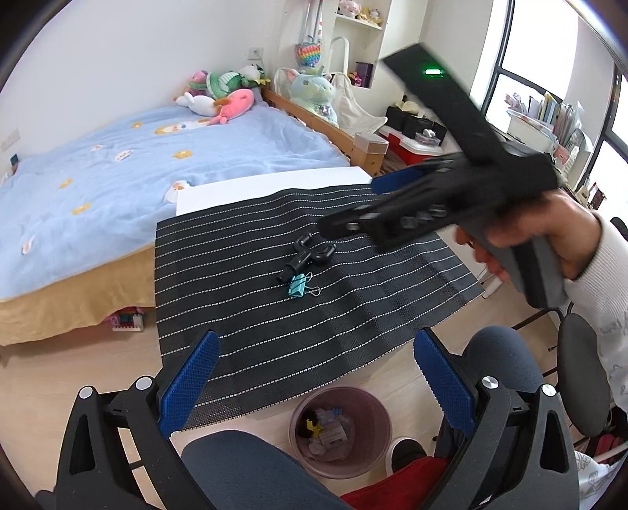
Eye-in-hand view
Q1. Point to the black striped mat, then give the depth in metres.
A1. (236,275), 0.274 m

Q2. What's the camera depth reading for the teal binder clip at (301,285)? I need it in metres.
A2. Around 0.268 m

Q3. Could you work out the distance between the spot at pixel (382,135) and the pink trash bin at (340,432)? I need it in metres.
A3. Around 1.763 m

